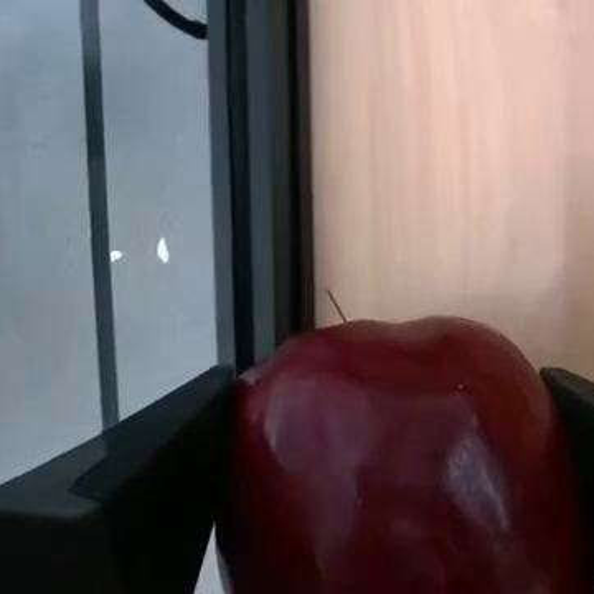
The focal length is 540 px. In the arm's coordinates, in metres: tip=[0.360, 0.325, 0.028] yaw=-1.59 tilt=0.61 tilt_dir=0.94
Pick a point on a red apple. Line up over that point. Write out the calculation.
Red apple: pixel (390, 454)
Spot straight below the gripper: (395, 395)
Gap right in the picture ≈ 0.014 m
Gap up in the picture ≈ -0.001 m
Picture right, in the arm's axes = (cos(yaw), sin(yaw)) = (cos(-1.59), sin(-1.59)) = (-0.019, -1.000)
Picture up, in the arm's axes = (-sin(yaw), cos(yaw)) = (1.000, -0.019)
Move = gap right × picture right + gap up × picture up = 0.014 × (-0.019, -1.000) + (-0.001) × (1.000, -0.019) = (-0.001, -0.014) m
New position = tip + move = (0.360, 0.325) + (-0.001, -0.014) = (0.359, 0.311) m
Length of the move = √((-0.001)² + (-0.014)²) = 0.014 m
Lined up to begin with (within 0.02 m)? 0.014 < 0.02, so yes
